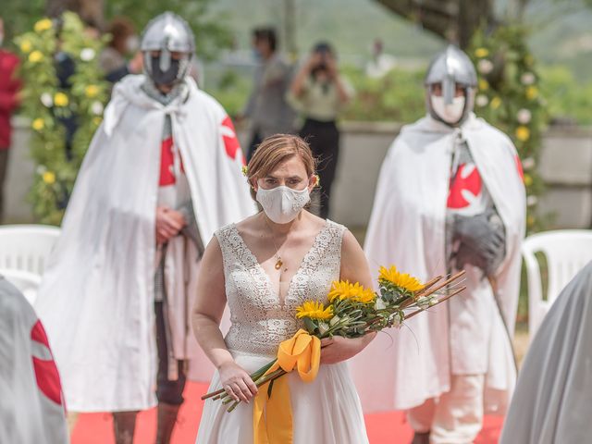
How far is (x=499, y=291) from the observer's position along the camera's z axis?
11.3 m

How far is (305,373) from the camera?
7.20m

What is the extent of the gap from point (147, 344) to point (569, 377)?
3531 mm

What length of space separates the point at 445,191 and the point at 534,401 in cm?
320

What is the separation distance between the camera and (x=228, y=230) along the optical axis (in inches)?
301

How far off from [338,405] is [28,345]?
4.17ft

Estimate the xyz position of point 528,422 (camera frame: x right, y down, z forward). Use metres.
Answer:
(0.77, 0.66, 7.80)

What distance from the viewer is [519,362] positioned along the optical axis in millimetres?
14719

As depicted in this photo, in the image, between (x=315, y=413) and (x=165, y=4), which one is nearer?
(x=315, y=413)

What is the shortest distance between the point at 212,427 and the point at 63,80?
9.85m

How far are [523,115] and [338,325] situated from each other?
31.0 ft

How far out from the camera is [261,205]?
7.72 m

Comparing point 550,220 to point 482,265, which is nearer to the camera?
point 482,265

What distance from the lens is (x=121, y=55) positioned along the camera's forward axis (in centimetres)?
1873

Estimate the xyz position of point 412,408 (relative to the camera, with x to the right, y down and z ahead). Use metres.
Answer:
(0.55, 0.88, 11.18)

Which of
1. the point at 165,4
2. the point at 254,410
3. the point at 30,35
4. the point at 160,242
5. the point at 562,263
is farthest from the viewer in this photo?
the point at 165,4

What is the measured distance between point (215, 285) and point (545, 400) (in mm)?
1138

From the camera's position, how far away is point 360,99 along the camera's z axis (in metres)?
28.4

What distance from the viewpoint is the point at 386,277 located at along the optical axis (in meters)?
7.31

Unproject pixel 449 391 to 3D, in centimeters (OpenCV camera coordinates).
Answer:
(72, 79, 1103)

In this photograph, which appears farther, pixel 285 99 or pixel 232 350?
pixel 285 99

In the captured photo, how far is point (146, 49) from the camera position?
35.2ft

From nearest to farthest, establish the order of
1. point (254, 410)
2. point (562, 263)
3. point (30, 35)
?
point (254, 410) < point (562, 263) < point (30, 35)
